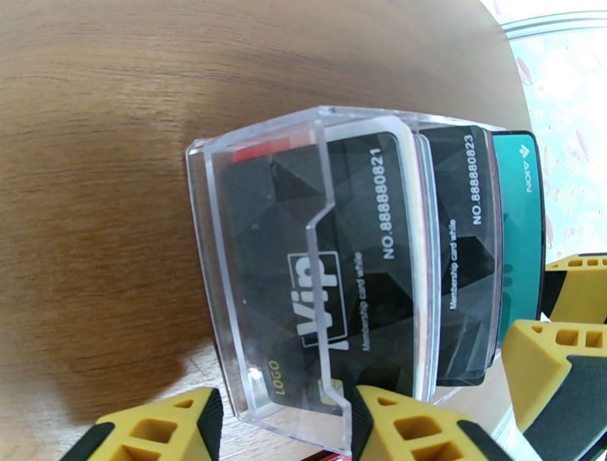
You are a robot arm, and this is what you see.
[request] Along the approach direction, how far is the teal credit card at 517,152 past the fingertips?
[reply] Approximately 35 millimeters.
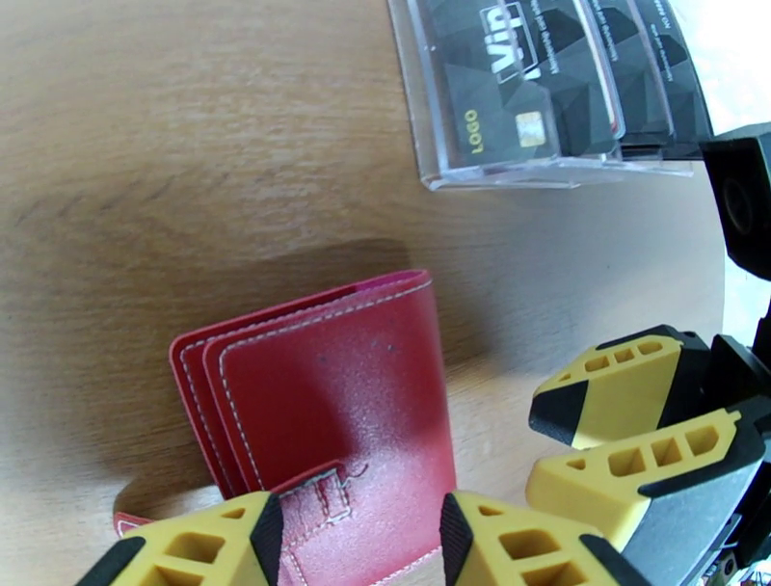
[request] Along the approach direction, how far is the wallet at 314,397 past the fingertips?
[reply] Approximately 20 millimeters.
